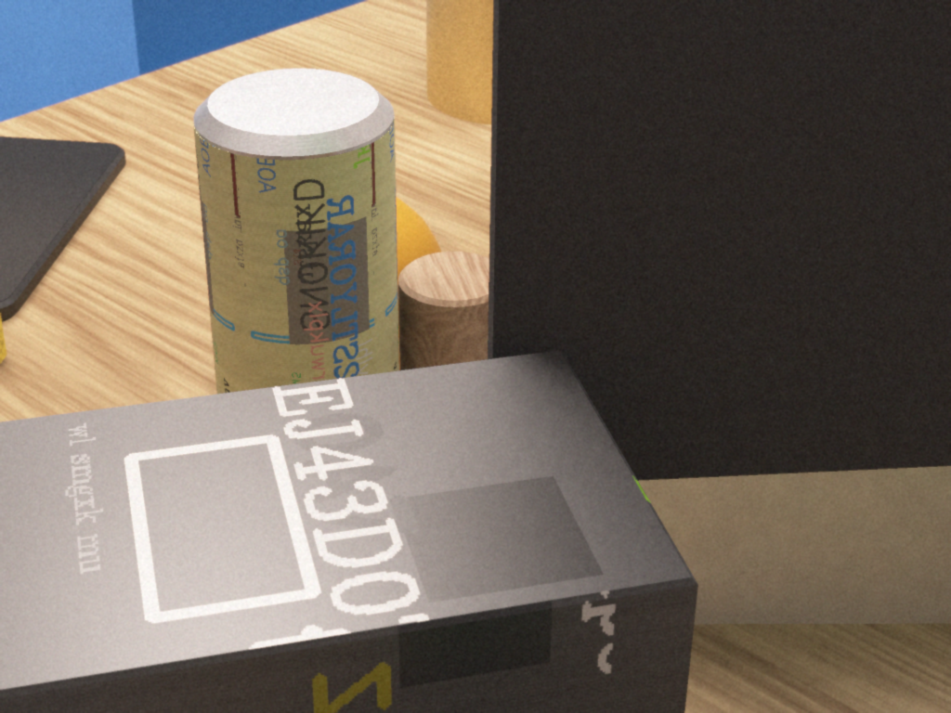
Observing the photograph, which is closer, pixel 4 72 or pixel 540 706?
pixel 540 706

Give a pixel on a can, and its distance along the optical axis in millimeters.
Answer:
(298,228), 419 millimeters

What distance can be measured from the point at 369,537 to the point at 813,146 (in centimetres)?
9.7

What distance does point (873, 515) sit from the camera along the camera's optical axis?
0.436 m

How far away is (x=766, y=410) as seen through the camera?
0.943 feet

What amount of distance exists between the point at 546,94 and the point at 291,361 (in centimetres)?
20.2

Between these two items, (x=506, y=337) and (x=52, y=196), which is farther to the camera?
(x=52, y=196)

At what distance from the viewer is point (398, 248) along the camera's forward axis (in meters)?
0.518

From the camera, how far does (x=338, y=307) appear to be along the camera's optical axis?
435 millimetres

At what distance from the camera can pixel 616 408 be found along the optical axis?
284 mm

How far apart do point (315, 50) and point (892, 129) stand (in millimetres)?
598

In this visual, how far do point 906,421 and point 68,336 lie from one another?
37.0cm

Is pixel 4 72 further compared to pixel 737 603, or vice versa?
pixel 4 72

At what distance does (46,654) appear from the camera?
205 mm

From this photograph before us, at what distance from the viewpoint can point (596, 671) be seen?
0.223 meters

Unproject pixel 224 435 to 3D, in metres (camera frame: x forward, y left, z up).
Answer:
(0.247, 0.038, -0.012)

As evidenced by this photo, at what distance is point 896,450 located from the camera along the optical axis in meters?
0.295

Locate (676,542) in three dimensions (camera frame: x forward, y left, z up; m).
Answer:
(0.440, -0.054, -0.050)
